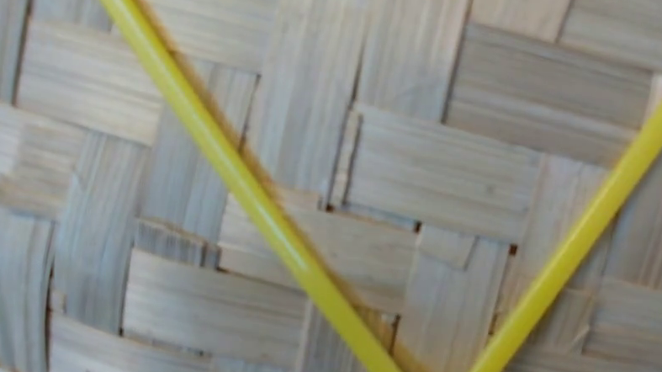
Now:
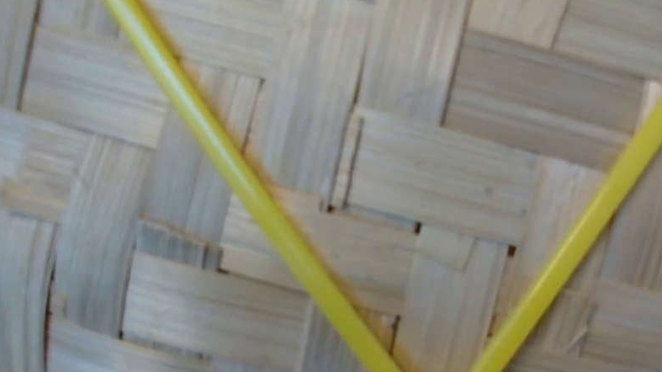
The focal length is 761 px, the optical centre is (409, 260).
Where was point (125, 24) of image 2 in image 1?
moved
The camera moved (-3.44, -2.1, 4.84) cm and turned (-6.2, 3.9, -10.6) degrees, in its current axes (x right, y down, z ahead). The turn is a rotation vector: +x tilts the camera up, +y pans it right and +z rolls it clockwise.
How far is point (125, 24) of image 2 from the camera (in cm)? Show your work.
In image 1: it moved, so can't triangulate
Estimated depth ≈ 11.4 cm
